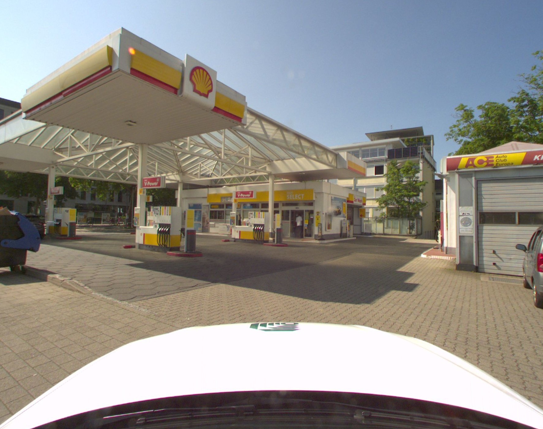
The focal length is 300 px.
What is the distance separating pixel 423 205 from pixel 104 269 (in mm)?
29943

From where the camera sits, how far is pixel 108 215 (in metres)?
50.1

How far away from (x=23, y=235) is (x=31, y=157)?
1622cm

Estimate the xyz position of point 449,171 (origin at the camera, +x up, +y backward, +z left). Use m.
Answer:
(1.91, -13.27, -7.89)

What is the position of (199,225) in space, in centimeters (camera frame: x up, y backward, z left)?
(-107, -2908, 703)

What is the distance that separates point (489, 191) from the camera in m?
9.68

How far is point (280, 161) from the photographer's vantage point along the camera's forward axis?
22577 millimetres

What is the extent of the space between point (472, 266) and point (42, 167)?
1066 inches

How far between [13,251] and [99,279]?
230 cm

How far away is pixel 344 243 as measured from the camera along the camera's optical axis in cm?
1999

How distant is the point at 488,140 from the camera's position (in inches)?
1141

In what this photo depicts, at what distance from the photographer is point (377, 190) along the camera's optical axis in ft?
123

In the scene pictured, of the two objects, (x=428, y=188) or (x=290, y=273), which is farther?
(x=428, y=188)

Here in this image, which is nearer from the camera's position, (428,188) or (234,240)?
(234,240)

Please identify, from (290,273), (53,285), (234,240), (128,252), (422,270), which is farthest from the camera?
(234,240)

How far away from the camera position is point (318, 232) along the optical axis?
70.7 ft

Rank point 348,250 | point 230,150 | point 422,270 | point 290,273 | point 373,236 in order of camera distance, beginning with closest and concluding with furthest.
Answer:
point 290,273, point 422,270, point 348,250, point 230,150, point 373,236

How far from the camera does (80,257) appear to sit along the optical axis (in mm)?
10123

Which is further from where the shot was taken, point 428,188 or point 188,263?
point 428,188

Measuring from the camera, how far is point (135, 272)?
7.80 m

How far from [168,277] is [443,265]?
9.28 meters

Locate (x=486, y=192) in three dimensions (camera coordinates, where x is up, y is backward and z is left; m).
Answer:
(0.70, -9.72, -7.01)

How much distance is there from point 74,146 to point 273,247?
1584cm
